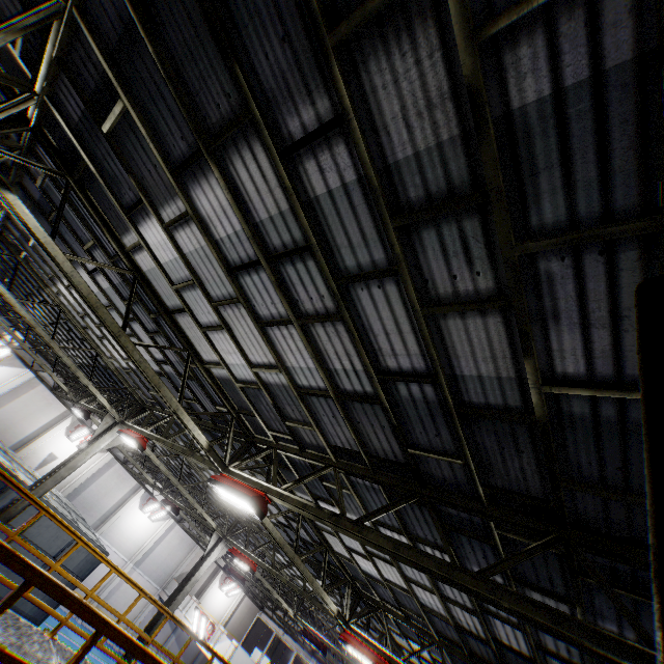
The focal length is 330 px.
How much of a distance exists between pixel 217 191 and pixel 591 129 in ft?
12.4

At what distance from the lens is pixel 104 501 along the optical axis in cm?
2516

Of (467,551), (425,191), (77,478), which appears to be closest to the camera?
(425,191)

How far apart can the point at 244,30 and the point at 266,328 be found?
3599 millimetres

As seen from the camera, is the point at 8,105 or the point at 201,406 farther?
the point at 201,406

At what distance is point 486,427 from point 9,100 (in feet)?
26.6

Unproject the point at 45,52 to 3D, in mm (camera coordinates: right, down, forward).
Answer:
(-3666, -3573, 4242)

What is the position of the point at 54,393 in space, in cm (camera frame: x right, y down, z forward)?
(-1863, 414, 2228)

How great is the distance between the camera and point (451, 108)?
2379 millimetres

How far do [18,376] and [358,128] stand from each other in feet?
94.1

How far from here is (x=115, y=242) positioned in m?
6.39

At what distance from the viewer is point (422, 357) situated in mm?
3883

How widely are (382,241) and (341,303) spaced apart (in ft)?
3.20

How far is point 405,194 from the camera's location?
291cm

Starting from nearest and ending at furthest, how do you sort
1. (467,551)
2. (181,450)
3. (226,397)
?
(467,551) → (226,397) → (181,450)

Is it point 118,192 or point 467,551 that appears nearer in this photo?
point 118,192

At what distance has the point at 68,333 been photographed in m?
14.1

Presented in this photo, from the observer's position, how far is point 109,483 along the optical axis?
25.5 m

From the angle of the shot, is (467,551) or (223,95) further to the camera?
(467,551)

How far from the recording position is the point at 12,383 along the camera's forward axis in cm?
2153

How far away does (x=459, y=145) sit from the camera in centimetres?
248

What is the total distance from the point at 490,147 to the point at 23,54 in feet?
21.7

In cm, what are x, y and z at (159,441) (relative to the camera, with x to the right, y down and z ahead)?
(-543, 344, 1044)
